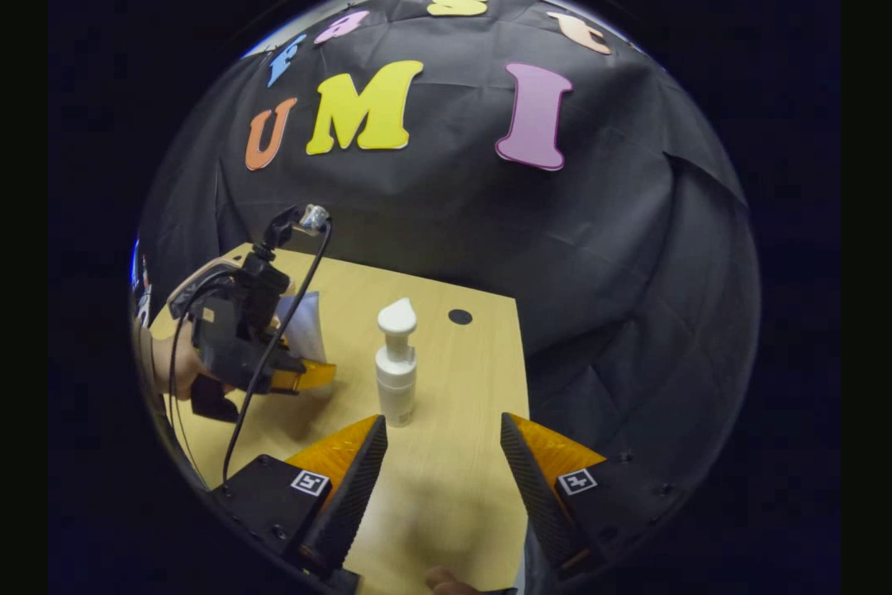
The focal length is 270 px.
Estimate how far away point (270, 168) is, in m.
0.631
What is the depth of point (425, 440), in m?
0.355
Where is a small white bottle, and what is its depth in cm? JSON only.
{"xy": [395, 358], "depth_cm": 27.4}
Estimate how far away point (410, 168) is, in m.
0.569
